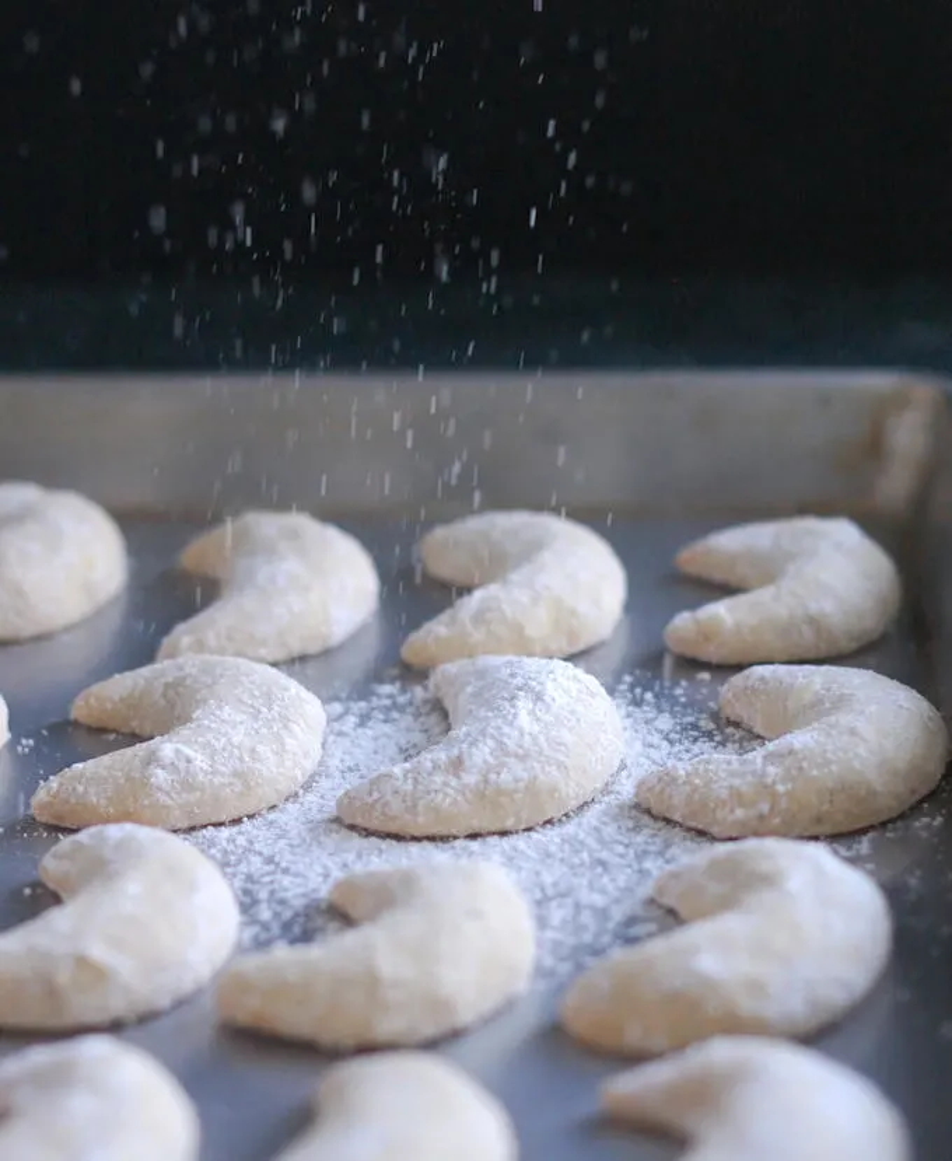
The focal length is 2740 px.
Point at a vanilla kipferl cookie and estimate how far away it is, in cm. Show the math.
Location: (741, 951)
Edges: (564, 1024), (884, 895)
Size in pixels = √((884 − 564)² + (1024 − 895)²) = 345 px
Actual size ≈ 6.0 cm
Depth = focal length × actual size ÷ size in pixels = 2740 × 6.0 ÷ 345 = 47.7 cm
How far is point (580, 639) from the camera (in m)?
0.621
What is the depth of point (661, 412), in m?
0.703
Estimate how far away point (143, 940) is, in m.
0.488
